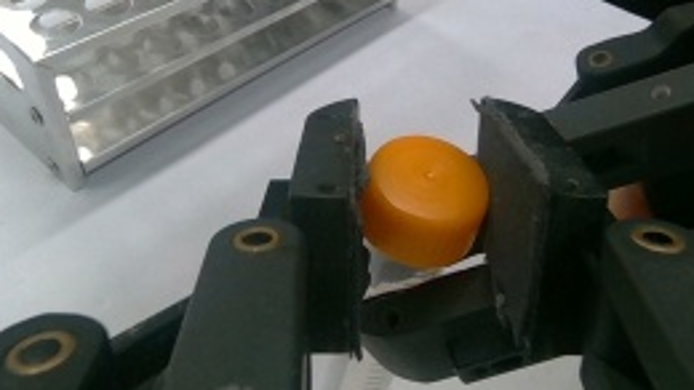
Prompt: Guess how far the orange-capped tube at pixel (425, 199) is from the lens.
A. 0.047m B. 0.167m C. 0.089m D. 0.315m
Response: C

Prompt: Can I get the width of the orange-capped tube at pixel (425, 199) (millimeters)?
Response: 19mm

